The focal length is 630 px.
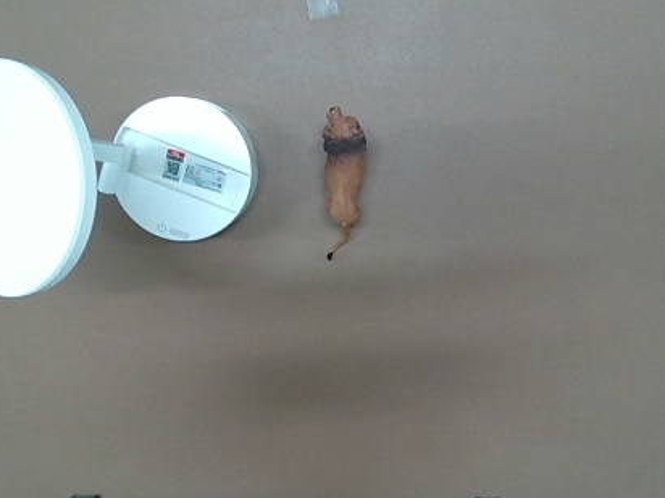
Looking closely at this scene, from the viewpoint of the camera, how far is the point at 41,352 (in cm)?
57.7

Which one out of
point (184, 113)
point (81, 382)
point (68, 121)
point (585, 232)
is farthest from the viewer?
point (81, 382)

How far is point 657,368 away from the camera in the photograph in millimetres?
558

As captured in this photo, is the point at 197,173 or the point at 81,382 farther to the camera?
the point at 81,382

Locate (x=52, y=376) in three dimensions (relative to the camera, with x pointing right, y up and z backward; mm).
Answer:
(-264, -120, -581)

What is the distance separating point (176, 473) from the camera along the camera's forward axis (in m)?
0.594

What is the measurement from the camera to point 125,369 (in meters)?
0.577

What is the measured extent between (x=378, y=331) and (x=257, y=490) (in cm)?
19.9

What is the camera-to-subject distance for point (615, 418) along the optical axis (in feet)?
1.861

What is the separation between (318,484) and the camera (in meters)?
0.591

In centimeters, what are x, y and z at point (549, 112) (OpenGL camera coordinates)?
(18.0, 11.3, -52.3)

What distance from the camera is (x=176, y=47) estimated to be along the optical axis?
1.719 ft

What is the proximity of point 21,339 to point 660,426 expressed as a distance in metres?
0.597

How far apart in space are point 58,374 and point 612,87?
0.551m

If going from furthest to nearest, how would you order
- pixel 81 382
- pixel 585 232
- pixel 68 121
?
pixel 81 382 > pixel 585 232 > pixel 68 121

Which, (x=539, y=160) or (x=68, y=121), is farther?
(x=539, y=160)

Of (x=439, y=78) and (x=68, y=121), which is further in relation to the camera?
(x=439, y=78)

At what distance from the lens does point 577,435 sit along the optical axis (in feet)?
1.875

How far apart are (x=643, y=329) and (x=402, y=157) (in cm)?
26.4

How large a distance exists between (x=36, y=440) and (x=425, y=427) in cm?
37.5

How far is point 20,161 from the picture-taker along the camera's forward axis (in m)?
0.305

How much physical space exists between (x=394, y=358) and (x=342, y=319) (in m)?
0.059

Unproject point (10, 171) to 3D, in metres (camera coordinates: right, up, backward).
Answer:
(-0.159, 0.038, -0.309)
